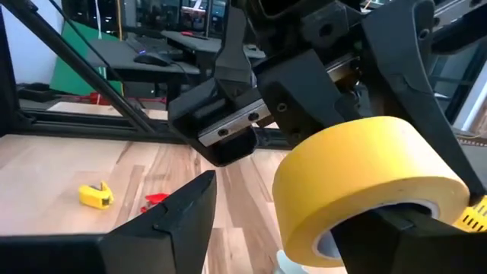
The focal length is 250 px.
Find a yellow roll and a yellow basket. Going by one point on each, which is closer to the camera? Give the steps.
Yellow roll: at (366, 166), depth ~ 6.7 cm
Yellow basket: at (470, 223), depth ~ 36.1 cm
Compare the depths: 6.7 < 36.1
Closer to the camera: yellow roll
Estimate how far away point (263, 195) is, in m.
0.37
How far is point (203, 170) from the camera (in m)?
0.41
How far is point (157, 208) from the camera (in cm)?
7.0
